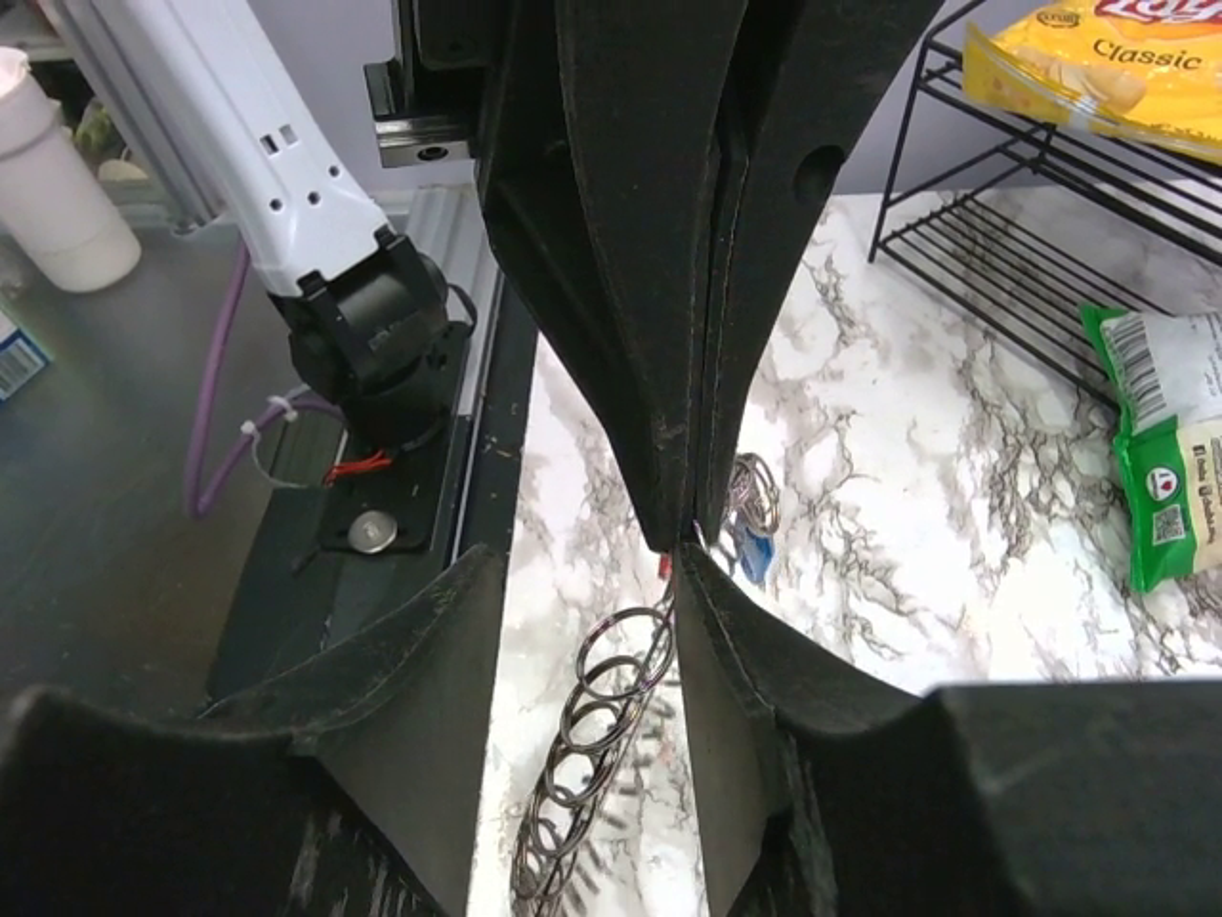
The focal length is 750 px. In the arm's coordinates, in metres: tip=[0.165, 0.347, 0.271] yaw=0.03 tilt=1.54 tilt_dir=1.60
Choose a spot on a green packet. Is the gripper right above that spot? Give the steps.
Green packet: pixel (1159, 358)
Going straight down, the gripper lands at: (626, 846)
Gap right in the image ≈ 0.307 m
Gap up in the image ≈ 0.226 m
Image right, in the arm's axes = (cos(yaw), sin(yaw)) = (cos(0.03), sin(0.03)) = (1.000, 0.030)
Image up, in the arm's axes = (-sin(yaw), cos(yaw)) = (-0.030, 1.000)
Move = gap right × image right + gap up × image up = 0.307 × (1.000, 0.030) + 0.226 × (-0.030, 1.000) = (0.300, 0.235) m
New position = tip + move = (0.165, 0.347) + (0.300, 0.235) = (0.465, 0.582) m
Distance to move = √(0.300² + 0.235²) = 0.381 m
Lined up (within 0.02 m)? 0.381 ≥ 0.02, so no
